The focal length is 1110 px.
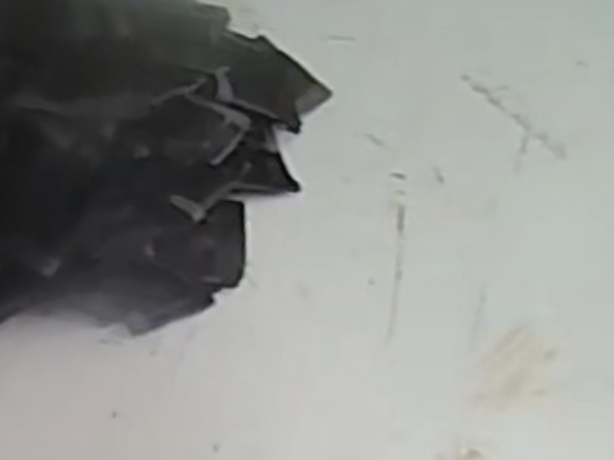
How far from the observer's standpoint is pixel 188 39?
474 millimetres

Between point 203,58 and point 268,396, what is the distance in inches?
5.72

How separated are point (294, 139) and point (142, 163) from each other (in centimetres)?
9.2

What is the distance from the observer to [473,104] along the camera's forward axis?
0.558m

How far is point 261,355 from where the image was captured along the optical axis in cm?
45.1

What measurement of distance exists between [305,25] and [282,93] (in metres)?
0.071

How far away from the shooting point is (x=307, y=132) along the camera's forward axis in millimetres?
522

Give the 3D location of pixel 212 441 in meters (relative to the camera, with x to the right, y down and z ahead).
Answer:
(-0.037, 0.082, 0.427)

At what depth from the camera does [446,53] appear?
0.577 meters

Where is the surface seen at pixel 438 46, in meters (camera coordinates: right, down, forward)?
(0.068, -0.095, 0.579)

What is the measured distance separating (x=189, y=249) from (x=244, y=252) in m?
0.024

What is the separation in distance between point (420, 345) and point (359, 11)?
0.199m

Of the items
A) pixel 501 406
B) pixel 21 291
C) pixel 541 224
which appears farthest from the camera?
pixel 541 224

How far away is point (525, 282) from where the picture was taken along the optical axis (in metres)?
0.496

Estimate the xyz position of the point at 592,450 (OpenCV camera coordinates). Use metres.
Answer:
(0.113, 0.088, 0.454)

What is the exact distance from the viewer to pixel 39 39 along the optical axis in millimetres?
436

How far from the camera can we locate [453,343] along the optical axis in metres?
0.471

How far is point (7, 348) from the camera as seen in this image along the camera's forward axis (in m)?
0.432

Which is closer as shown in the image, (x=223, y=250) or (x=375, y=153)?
(x=223, y=250)

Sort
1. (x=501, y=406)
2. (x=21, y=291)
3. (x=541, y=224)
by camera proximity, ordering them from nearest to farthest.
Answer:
(x=21, y=291) < (x=501, y=406) < (x=541, y=224)

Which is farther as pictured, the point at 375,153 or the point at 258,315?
the point at 375,153

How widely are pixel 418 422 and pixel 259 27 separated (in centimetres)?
22.1

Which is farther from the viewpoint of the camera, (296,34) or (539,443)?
(296,34)
